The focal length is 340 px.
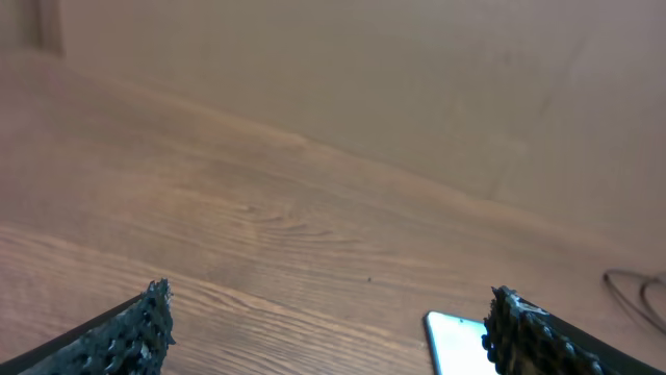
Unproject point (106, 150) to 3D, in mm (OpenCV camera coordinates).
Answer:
(-273, -45, 402)

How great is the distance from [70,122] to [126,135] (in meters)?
0.07

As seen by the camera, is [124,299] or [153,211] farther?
[153,211]

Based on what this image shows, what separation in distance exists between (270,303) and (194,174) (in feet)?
0.68

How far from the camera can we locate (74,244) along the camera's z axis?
0.921 feet

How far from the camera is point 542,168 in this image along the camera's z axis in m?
0.62

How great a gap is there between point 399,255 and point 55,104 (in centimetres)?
49.4

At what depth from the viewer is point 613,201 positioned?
2.096ft

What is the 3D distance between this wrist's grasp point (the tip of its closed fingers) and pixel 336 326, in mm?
217

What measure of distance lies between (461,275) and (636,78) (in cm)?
45.2

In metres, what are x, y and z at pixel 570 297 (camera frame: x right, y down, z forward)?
(0.315, 0.145, 0.445)

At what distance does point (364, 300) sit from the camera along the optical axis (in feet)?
1.08

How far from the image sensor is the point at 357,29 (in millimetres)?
534

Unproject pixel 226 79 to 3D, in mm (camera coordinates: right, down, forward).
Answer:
(-186, -187, 584)

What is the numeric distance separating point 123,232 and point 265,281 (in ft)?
0.45

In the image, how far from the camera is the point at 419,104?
0.58 metres

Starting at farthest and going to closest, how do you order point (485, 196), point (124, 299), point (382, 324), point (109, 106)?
point (485, 196)
point (109, 106)
point (382, 324)
point (124, 299)

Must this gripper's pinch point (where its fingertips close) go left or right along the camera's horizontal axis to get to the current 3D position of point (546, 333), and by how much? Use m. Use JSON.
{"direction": "right", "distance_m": 0.047}

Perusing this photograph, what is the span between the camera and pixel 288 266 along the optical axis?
33.7 centimetres

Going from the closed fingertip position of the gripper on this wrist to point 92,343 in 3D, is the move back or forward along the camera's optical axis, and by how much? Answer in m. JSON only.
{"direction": "back", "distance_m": 0.029}

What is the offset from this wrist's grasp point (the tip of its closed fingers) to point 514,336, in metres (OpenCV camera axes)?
(0.047, 0.004, -0.009)

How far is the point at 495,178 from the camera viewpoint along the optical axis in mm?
635

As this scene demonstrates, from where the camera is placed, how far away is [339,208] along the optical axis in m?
0.45

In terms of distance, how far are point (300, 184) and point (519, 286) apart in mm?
316

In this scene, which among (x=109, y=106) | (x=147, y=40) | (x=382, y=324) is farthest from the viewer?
(x=147, y=40)

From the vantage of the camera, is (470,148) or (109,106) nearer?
(109,106)

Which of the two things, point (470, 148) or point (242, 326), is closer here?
point (242, 326)
